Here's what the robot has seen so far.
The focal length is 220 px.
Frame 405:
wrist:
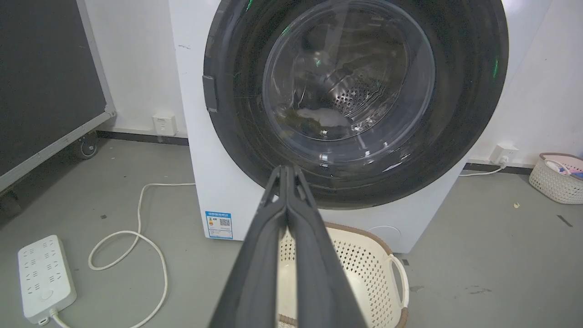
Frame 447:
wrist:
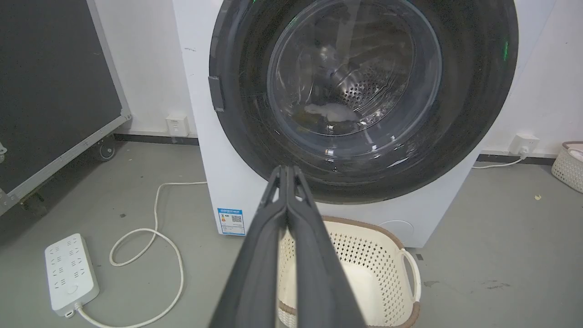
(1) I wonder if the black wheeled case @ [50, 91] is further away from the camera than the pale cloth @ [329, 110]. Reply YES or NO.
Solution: YES.
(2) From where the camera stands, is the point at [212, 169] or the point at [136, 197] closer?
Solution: point at [212, 169]
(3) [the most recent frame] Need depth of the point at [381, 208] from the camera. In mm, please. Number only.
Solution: 571
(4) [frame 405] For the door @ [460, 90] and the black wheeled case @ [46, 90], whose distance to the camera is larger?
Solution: black wheeled case
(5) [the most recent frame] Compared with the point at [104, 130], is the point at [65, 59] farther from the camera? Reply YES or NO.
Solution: NO.
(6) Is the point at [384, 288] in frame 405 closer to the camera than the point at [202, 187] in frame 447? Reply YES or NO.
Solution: YES.
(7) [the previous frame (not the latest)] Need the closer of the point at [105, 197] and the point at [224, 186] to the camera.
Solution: point at [224, 186]
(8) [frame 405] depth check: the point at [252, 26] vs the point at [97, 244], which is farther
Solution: point at [97, 244]
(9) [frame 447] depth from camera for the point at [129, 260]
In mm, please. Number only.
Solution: 635
